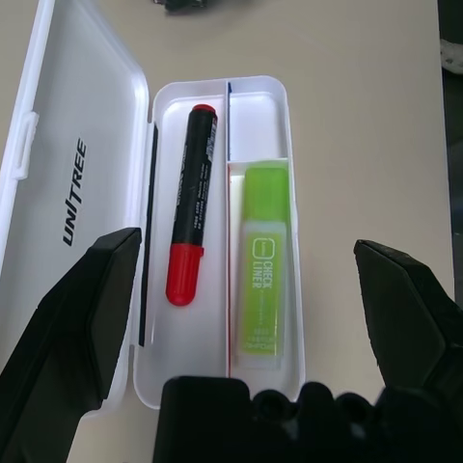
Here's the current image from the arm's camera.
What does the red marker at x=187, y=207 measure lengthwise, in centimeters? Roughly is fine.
Maybe 12cm.
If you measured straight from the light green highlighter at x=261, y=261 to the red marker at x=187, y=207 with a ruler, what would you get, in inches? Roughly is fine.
About 2in.
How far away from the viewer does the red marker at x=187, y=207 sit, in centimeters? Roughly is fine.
Around 22cm.
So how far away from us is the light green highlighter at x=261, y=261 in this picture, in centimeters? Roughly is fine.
Estimated at 20cm.
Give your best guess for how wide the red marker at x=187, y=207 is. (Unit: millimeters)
It's about 17mm across.
